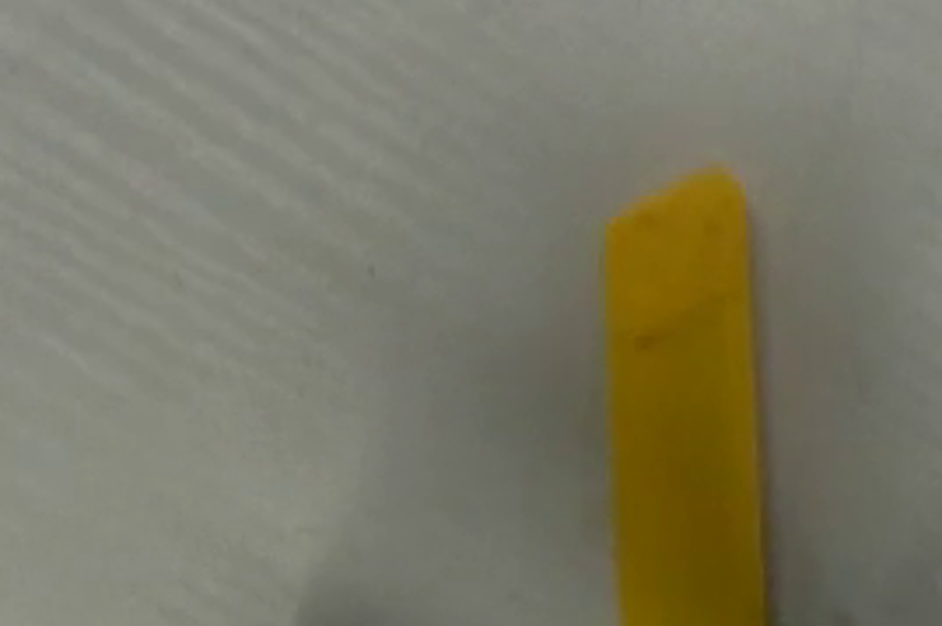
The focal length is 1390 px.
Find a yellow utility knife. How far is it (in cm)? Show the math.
Position in the image: (684, 347)
Endpoints: (625, 622), (764, 612)
Apparent size = √((764 − 625)² + (622 − 612)²) = 139 px
Physical size ≈ 1.4 cm
Distance from the camera = focal length × physical size ÷ apparent size = 1390 × 1.4 ÷ 139 = 14.0 cm
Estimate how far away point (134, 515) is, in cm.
14.8
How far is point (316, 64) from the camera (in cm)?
13.2
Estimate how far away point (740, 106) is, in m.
0.131
